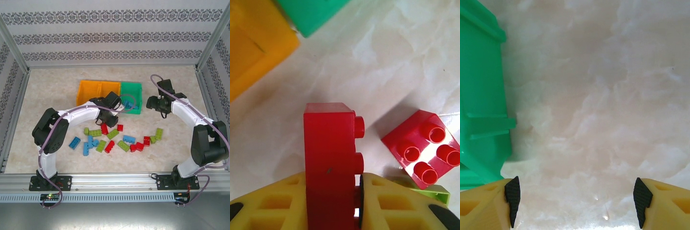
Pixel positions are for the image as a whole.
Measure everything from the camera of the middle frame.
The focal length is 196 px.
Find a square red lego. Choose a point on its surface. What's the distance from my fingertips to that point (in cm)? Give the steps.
Where the fingertips would meet: pixel (335, 183), depth ≈ 9.4 cm
Square red lego: pixel (424, 148), depth ≈ 10.5 cm
Ahead = object depth − fingertip depth = 10.5 − 9.4 = 1.1 cm
Right of the fingertips ≈ 4.8 cm
Down from the fingertips ≈ -1.5 cm
Distance = √(ahead² + right² + down²) = √(1.1² + 4.8² + (-1.5)²) = 5.1 cm
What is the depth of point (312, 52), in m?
0.118
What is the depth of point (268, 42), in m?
0.082
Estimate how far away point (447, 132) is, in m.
0.105
